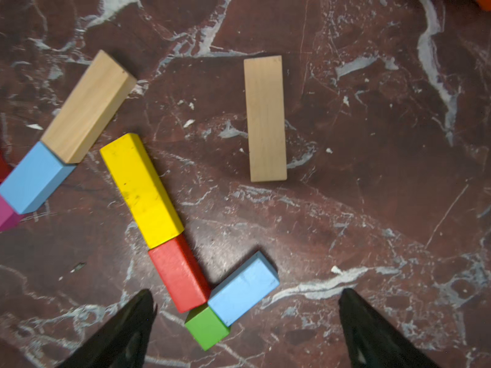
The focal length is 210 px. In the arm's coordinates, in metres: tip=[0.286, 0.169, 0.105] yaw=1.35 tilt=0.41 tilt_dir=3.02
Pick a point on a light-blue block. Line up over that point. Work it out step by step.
Light-blue block: pixel (243, 288)
Where the gripper would land: (251, 234)
Offset right in the picture ≈ -0.005 m
Offset up in the picture ≈ -0.041 m
Picture right, in the arm's axes = (cos(yaw), sin(yaw)) = (cos(1.35), sin(1.35)) = (0.219, 0.976)
Picture up, in the arm's axes = (-sin(yaw), cos(yaw)) = (-0.976, 0.219)
Move = offset right · picture right + offset up · picture up = -0.005 · (0.219, 0.976) + (-0.041) · (-0.976, 0.219) = (0.039, -0.014) m
Target = tip + move = (0.286, 0.169) + (0.039, -0.014) = (0.325, 0.155) m
Length of the move = √(0.039² + (-0.014)²) = 0.041 m
Already lined up (within 0.02 m)? 0.041 ≥ 0.02, so no
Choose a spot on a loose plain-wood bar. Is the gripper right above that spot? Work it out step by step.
Loose plain-wood bar: pixel (265, 118)
Where the gripper would land: (251, 234)
Offset right in the picture ≈ 0.011 m
Offset up in the picture ≈ 0.093 m
Picture right, in the arm's axes = (cos(yaw), sin(yaw)) = (cos(1.35), sin(1.35)) = (0.219, 0.976)
Picture up, in the arm's axes = (-sin(yaw), cos(yaw)) = (-0.976, 0.219)
Move = offset right · picture right + offset up · picture up = 0.011 · (0.219, 0.976) + 0.093 · (-0.976, 0.219) = (-0.088, 0.031) m
Target = tip + move = (0.286, 0.169) + (-0.088, 0.031) = (0.198, 0.200) m
Length of the move = √((-0.088)² + 0.031²) = 0.093 m
Lined up (within 0.02 m)? 0.093 ≥ 0.02, so no
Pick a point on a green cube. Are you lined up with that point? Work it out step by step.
Green cube: pixel (207, 326)
Where the gripper would land: (251, 234)
Offset right in the picture ≈ -0.037 m
Offset up in the picture ≈ -0.076 m
Picture right, in the arm's axes = (cos(yaw), sin(yaw)) = (cos(1.35), sin(1.35)) = (0.219, 0.976)
Picture up, in the arm's axes = (-sin(yaw), cos(yaw)) = (-0.976, 0.219)
Move = offset right · picture right + offset up · picture up = -0.037 · (0.219, 0.976) + (-0.076) · (-0.976, 0.219) = (0.066, -0.053) m
Target = tip + move = (0.286, 0.169) + (0.066, -0.053) = (0.352, 0.116) m
Length of the move = √(0.066² + (-0.053)²) = 0.085 m
Lined up (within 0.02 m)? 0.085 ≥ 0.02, so no
